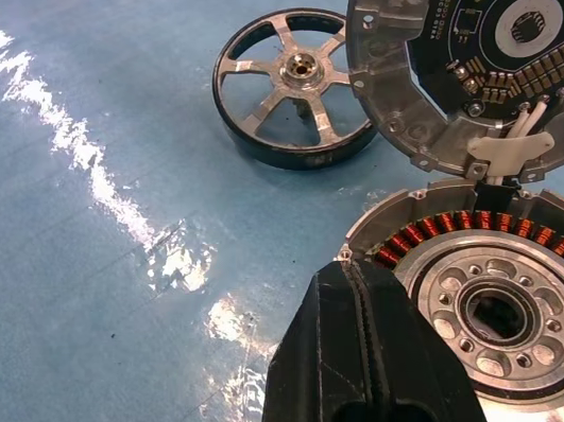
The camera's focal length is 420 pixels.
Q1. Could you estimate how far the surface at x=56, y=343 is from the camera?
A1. 0.157 meters

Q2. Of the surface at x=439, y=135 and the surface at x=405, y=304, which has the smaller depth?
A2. the surface at x=405, y=304

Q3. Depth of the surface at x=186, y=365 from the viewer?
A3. 0.148 meters

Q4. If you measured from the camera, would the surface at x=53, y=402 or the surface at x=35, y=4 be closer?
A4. the surface at x=53, y=402

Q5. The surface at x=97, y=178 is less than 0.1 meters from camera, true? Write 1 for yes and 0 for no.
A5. 0

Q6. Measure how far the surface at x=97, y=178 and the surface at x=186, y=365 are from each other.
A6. 0.113 meters

